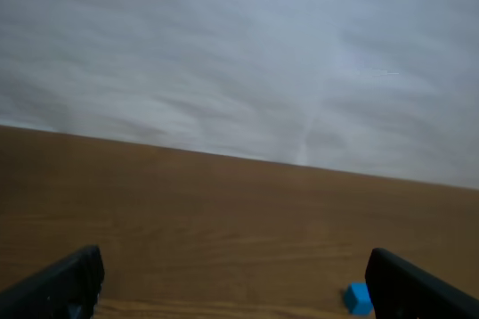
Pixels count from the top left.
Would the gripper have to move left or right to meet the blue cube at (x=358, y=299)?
right

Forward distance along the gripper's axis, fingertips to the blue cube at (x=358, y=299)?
180 millimeters

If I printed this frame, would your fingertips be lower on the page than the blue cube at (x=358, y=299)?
no

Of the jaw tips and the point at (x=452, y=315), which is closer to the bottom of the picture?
the point at (x=452, y=315)

